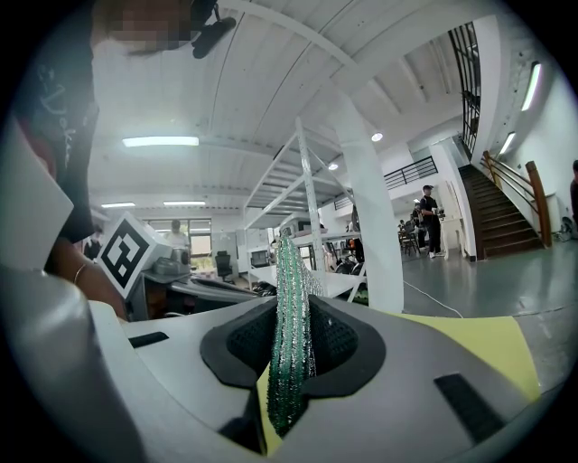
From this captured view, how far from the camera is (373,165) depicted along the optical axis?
38.13 inches

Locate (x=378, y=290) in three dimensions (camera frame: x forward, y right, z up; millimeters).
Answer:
(920, 658, -472)

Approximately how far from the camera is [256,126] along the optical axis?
1.807 m

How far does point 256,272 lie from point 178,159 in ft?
9.078

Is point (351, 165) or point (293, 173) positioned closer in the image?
point (351, 165)

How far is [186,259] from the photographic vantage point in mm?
157

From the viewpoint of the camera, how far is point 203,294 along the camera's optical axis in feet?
0.373

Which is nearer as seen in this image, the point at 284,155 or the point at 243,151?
the point at 284,155

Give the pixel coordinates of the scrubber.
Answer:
[291,344]

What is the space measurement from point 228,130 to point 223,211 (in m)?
3.861

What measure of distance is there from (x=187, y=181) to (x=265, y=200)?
2505 millimetres

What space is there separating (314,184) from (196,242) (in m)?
5.427

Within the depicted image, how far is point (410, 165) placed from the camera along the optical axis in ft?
14.574

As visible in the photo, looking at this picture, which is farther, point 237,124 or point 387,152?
point 387,152

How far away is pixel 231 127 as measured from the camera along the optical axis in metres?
1.738

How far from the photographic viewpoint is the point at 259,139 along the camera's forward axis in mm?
2110

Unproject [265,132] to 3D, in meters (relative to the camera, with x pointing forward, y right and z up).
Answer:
(1.970, -0.476, 1.630)

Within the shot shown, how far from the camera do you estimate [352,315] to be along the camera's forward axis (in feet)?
0.230
